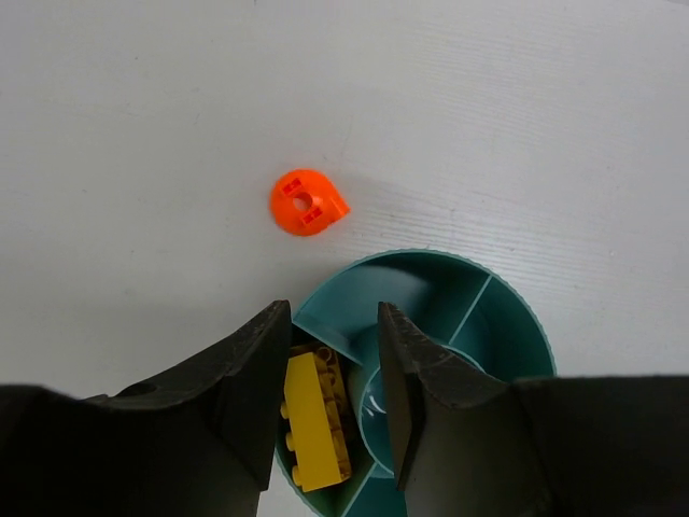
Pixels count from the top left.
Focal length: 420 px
1. Given the gripper's current pointing direction, how far ahead of the fingertips is the orange-red round lego seen at (307,204)?
Roughly 13.6 centimetres.
2. Looking at this frame, should the TCP go left to align with the orange-red round lego seen at (307,204)? True or false?
True.
